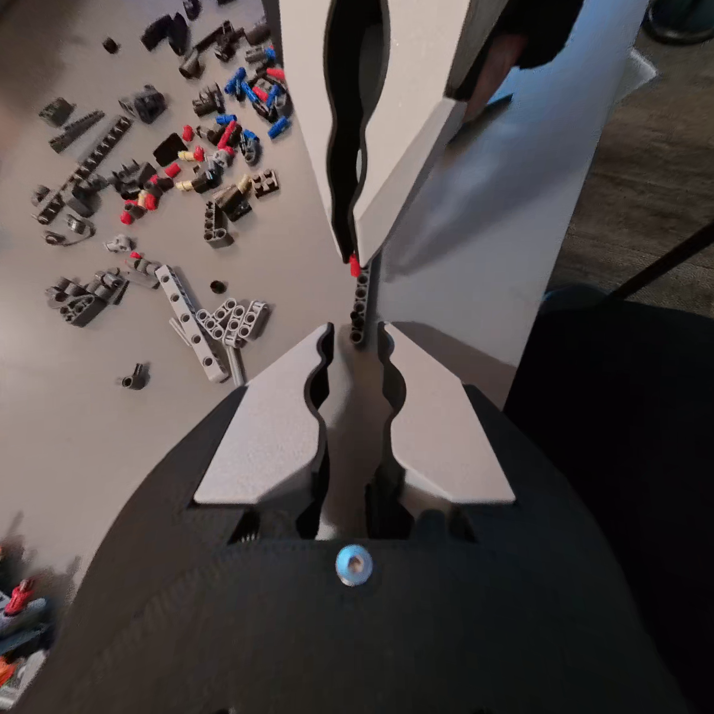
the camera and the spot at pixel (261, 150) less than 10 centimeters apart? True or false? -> False.
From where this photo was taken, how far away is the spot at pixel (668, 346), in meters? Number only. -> 0.243
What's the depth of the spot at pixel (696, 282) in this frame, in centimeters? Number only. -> 82.9
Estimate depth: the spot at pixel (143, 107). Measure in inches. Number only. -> 8.8
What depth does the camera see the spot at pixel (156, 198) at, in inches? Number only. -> 8.2
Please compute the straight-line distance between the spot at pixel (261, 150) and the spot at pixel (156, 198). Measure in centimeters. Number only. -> 8.1
